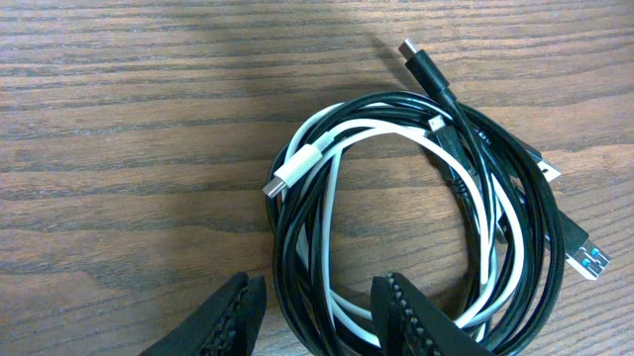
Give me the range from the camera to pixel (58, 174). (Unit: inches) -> Around 4.7 inches.
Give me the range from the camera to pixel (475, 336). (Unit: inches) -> Around 4.8 inches.
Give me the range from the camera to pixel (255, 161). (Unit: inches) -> Around 5.3 inches.
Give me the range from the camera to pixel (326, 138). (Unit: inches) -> Around 4.7 inches.
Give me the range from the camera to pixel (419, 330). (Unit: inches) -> Around 2.7 inches.
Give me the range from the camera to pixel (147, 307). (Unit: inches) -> Around 4.6 inches.
